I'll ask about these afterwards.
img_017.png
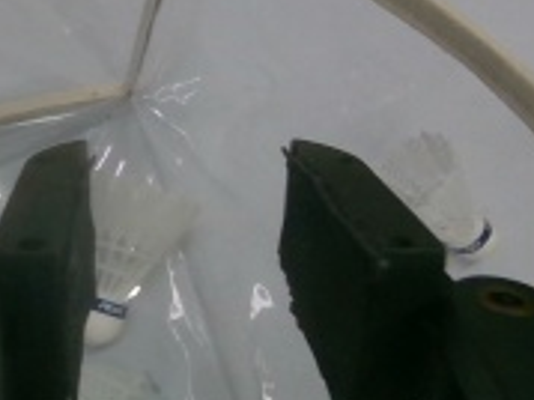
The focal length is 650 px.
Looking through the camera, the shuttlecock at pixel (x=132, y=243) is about 13.1 inches away.
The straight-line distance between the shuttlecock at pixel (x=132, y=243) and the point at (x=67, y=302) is 10.4 inches.
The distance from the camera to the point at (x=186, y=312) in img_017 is 13.2 inches.
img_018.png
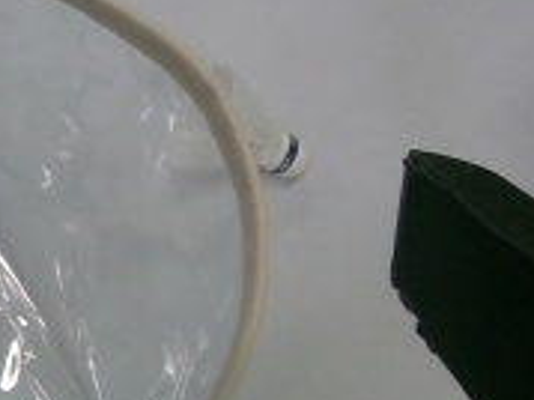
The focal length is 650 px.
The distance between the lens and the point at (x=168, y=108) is 15.4 inches.
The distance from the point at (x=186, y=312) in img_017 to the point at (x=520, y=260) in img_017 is 8.7 inches.
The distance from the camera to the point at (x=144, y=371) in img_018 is 13.2 inches.
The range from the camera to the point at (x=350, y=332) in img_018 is 15.5 inches.
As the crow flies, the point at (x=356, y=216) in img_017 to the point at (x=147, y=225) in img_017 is 10.4 inches.
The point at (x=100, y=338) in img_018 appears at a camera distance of 13.0 inches.
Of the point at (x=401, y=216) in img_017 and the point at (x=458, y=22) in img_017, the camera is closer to the point at (x=401, y=216) in img_017.
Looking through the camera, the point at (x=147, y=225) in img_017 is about 13.4 inches away.
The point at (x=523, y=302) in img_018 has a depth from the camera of 3.2 inches.
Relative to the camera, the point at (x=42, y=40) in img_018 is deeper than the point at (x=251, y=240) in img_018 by 8.4 inches.
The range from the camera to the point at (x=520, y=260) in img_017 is 17.3 inches.
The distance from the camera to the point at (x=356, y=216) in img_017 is 3.4 inches.
